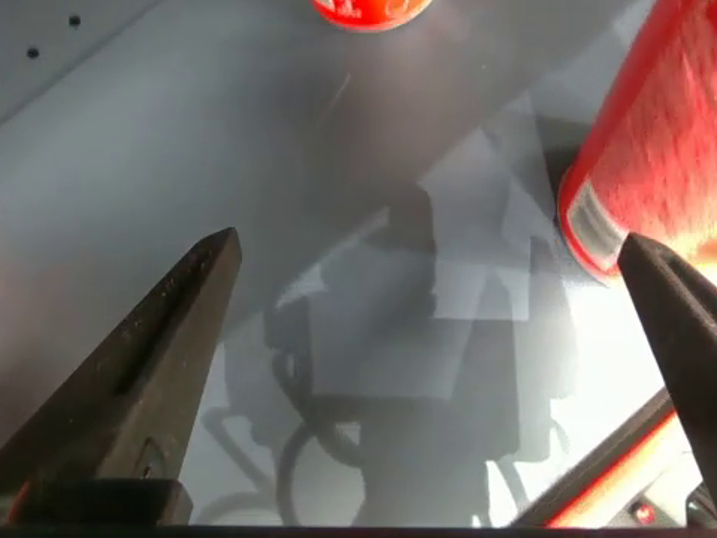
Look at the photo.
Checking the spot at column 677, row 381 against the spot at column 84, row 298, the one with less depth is the spot at column 677, row 381.
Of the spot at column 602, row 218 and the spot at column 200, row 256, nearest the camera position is the spot at column 200, row 256.
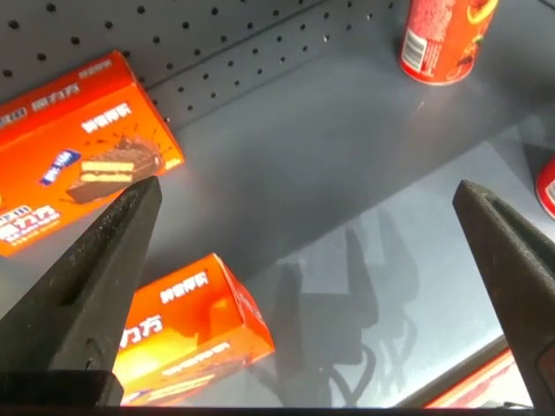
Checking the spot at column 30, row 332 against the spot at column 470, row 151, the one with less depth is the spot at column 30, row 332.
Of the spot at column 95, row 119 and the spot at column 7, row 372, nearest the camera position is the spot at column 7, row 372.
